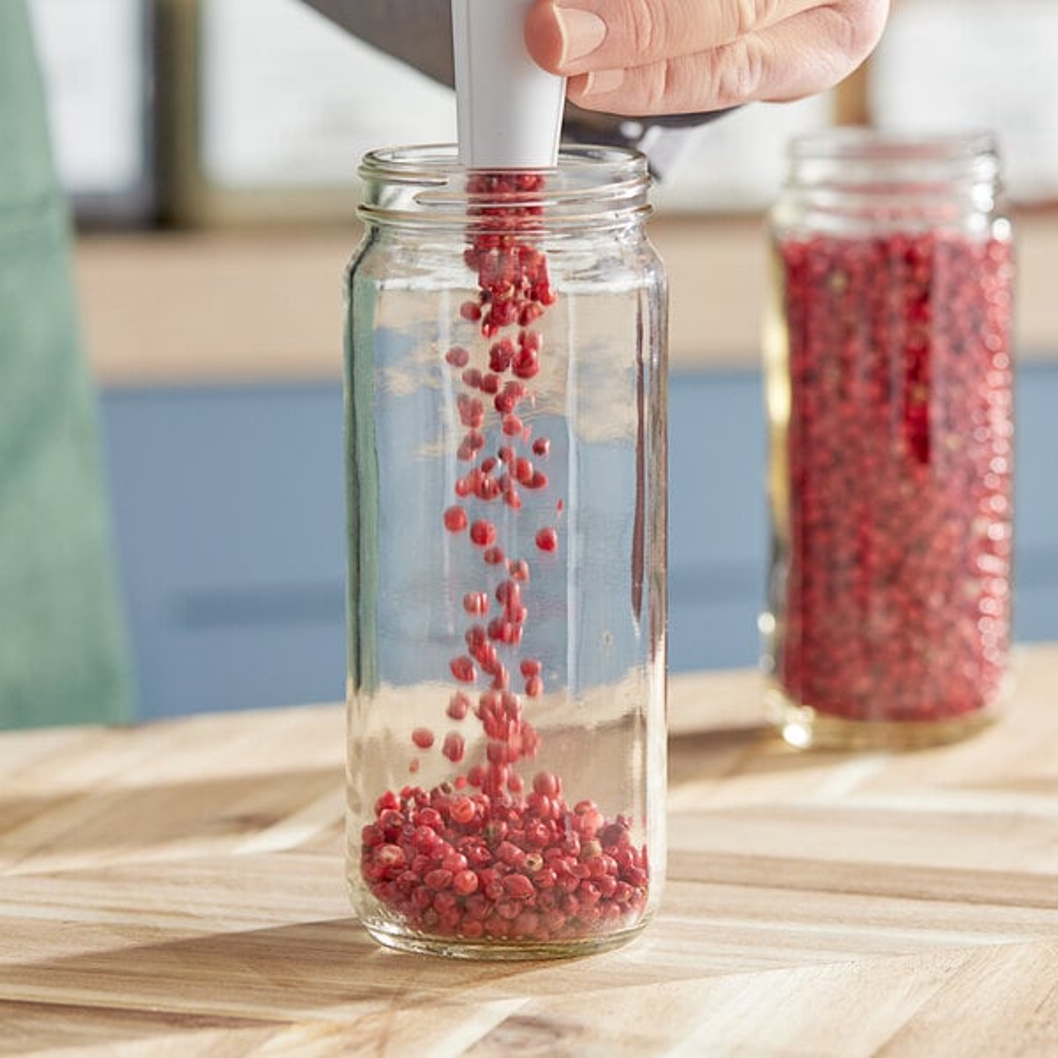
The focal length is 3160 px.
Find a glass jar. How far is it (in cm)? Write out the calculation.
Position in the image: (508, 556)
Edge pixels: (508, 175), (508, 958)
Apparent size = 958 - 175 = 783 px
True size ~ 16.5 cm
Depth = focal length * true size / apparent size = 3160 * 16.5 / 783 = 66.6 cm
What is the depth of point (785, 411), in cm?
83.8
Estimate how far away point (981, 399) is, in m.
0.826
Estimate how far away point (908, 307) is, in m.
0.819
